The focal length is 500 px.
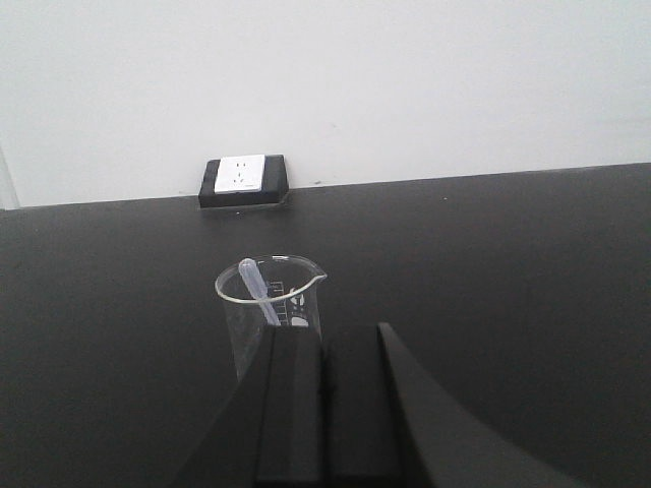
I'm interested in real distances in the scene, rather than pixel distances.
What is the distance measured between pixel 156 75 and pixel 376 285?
60.7 centimetres

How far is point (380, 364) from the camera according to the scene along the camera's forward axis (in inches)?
3.84

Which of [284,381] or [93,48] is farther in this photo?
[93,48]

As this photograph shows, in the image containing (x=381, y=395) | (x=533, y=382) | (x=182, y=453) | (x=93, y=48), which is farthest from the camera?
(x=93, y=48)

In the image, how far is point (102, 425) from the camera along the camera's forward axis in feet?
1.243

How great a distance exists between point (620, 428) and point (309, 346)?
0.313 meters

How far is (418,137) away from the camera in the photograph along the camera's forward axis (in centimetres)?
89.5

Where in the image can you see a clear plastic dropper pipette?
[260,289]

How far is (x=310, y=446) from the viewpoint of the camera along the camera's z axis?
0.249 ft

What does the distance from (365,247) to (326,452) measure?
566 millimetres

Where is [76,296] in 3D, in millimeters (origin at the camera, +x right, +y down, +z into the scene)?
(-298, 81, 605)

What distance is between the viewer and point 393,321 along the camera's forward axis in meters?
0.473

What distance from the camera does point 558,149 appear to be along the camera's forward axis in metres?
0.876

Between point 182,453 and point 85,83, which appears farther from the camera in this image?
point 85,83

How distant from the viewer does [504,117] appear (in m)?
0.867

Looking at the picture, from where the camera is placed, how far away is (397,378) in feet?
0.305

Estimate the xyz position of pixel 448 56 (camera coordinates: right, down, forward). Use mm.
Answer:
(201, -286, 841)

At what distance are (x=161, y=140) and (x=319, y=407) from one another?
3.067 ft
